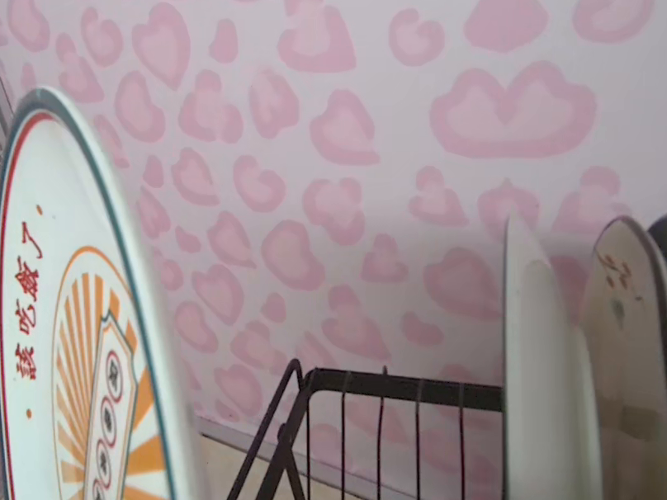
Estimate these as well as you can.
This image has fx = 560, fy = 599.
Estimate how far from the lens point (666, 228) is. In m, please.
around 0.245 m
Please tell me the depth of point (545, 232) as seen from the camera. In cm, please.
around 45.0 cm
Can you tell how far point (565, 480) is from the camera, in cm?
around 18.4 cm
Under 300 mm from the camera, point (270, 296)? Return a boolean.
false
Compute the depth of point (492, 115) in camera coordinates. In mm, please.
around 427 mm
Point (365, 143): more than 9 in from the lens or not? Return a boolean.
true
